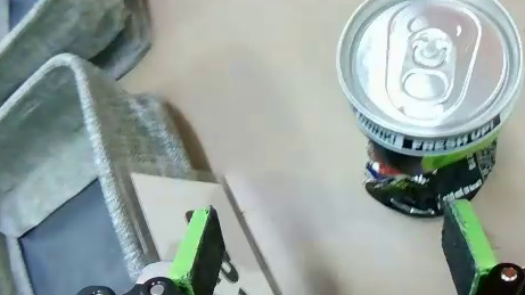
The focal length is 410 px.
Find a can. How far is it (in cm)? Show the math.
Pixel: (429, 50)
Endpoints: (355, 115), (523, 73)
Apparent size = √((523 − 355)² + (115 − 73)²) = 173 px
Real size ≈ 4.9 cm
Depth = focal length × real size ÷ apparent size = 410 × 4.9 ÷ 173 = 11.6 cm
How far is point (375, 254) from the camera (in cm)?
21.9
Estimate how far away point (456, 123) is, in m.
0.106
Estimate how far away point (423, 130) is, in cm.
10.7
